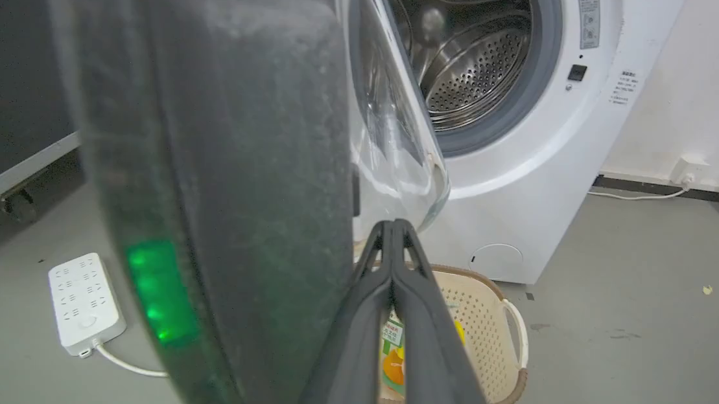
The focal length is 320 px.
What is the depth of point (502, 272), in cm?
71.2
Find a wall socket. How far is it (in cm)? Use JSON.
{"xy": [690, 168], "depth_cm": 107.3}
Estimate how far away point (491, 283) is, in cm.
55.4
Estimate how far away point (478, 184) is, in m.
0.587
